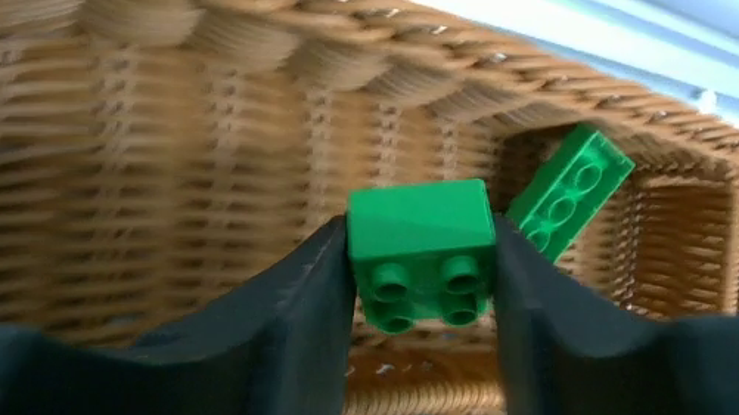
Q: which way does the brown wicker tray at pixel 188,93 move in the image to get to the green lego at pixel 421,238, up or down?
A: Down
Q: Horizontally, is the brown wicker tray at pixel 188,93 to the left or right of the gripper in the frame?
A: Left
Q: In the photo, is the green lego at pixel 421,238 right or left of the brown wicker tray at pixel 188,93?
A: Right
